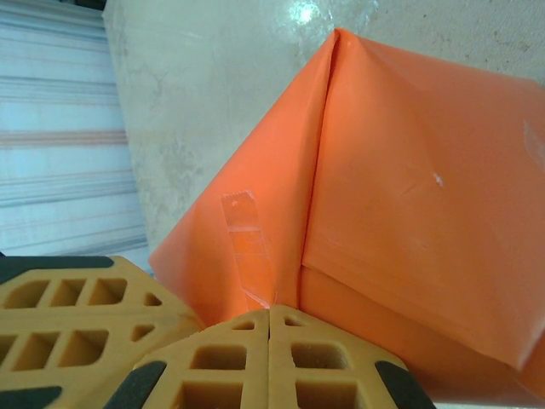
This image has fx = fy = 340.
- dist the spot at x=226, y=213 to the paper located at x=417, y=170?
A. 13 mm B. 60 mm C. 22 mm D. 36 mm
- B
- Of the paper located at x=417, y=170 and the spot at x=74, y=253, which lies nearer to the camera?
A. the spot at x=74, y=253 B. the paper located at x=417, y=170
- B
- Measure how much further back the spot at x=387, y=16 is relative to the spot at x=226, y=213.
A. 110 mm B. 77 mm
- A
